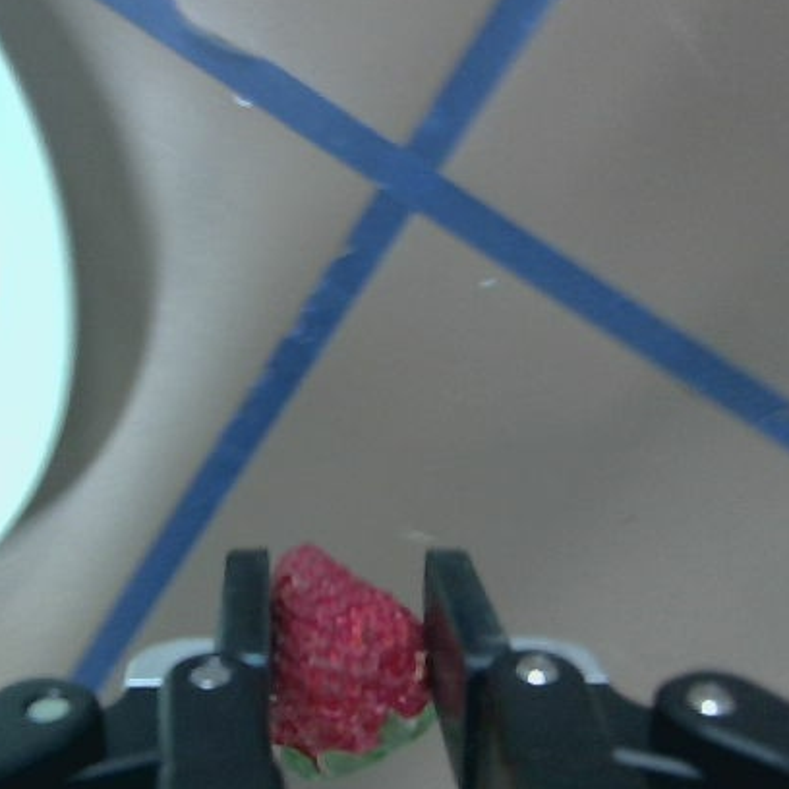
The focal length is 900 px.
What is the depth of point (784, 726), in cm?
10.0
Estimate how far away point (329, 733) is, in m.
0.135
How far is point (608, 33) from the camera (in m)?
0.189
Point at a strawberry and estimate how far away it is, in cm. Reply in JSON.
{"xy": [352, 695], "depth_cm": 13.5}
